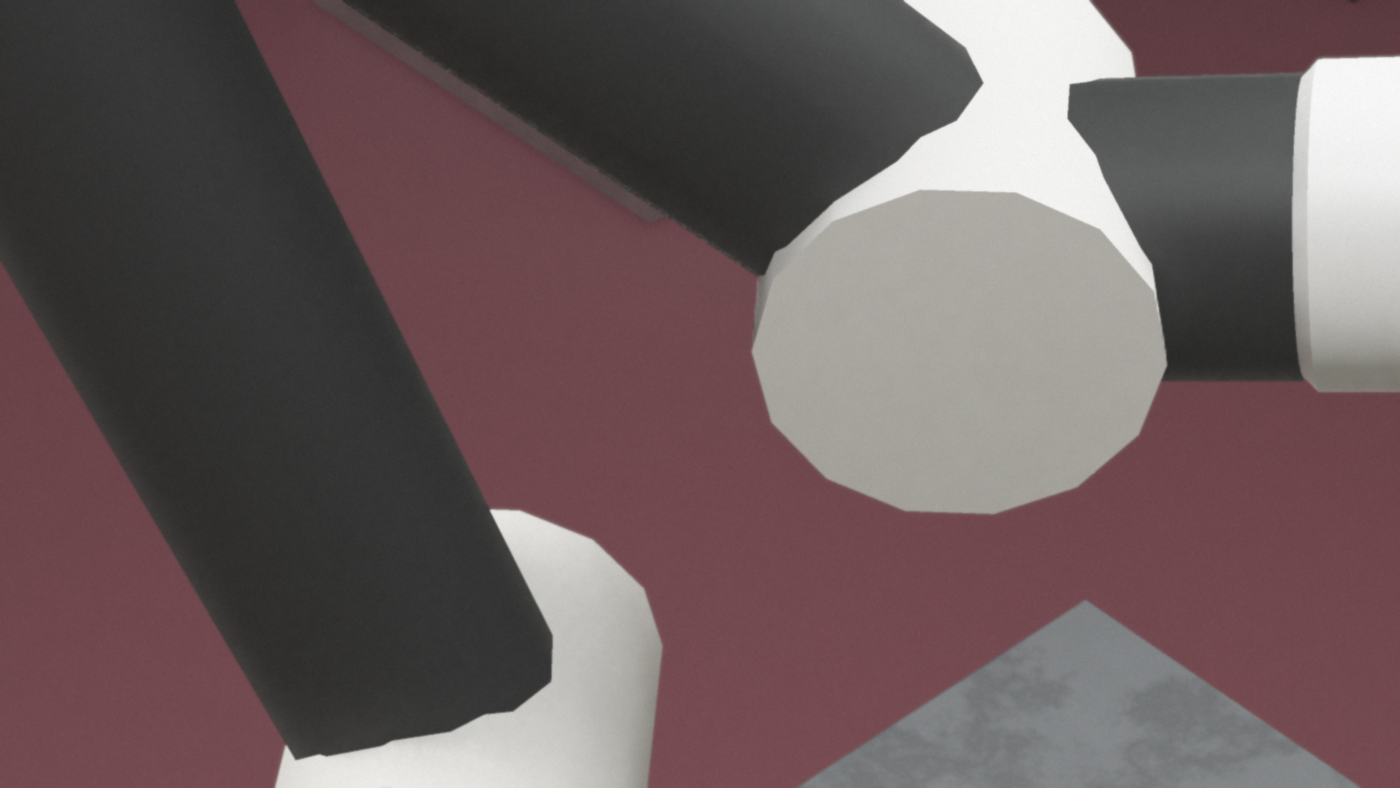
Question: Identify the one closer to the camera: pixel x=766, y=200 or pixel x=1187, y=442.
Answer: The closer one is pixel x=766, y=200.

Question: Identify the one closer to the camera: pixel x=156, y=290 or pixel x=1383, y=437.
Answer: The closer one is pixel x=156, y=290.

Question: how far is pixel x=156, y=290 from pixel x=337, y=367 in real life
Answer: That's roughly 4 centimetres.

